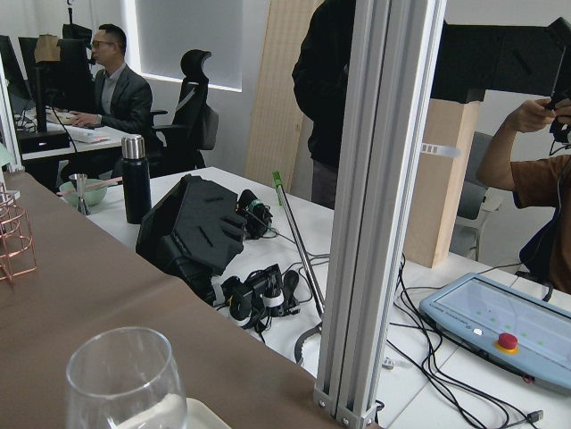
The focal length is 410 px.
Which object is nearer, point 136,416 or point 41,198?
point 136,416

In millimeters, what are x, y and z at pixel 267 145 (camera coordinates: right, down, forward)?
(-133, -465, 2826)

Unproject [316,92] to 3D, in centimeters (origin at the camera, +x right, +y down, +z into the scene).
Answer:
(9.4, -38.3, 131.1)

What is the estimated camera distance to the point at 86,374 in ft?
0.867

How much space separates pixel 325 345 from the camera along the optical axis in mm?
440

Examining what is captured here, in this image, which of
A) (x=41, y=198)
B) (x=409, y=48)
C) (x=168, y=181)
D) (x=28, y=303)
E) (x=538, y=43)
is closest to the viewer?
(x=409, y=48)

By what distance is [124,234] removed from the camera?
1.091 metres

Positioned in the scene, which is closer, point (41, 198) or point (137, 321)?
point (137, 321)

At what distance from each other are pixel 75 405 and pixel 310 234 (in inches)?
36.98

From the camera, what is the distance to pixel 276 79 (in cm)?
271.8

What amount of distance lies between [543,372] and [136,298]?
65.3 cm

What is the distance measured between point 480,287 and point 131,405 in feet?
2.677

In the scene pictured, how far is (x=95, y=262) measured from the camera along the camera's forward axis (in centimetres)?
75.8

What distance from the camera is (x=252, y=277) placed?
27.64 inches

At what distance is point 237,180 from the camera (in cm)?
156.8

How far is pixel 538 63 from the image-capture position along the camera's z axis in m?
0.748

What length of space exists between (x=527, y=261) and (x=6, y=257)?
1.414 metres

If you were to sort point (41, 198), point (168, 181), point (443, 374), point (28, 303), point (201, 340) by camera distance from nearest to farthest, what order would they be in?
1. point (201, 340)
2. point (28, 303)
3. point (443, 374)
4. point (41, 198)
5. point (168, 181)

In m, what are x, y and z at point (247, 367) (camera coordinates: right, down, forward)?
(-0.050, 0.198, 0.528)

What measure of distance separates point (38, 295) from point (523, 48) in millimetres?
942

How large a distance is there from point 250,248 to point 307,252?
0.483 ft

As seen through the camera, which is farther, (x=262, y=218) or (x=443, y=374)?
(x=262, y=218)

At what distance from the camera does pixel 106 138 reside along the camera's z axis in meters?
2.060
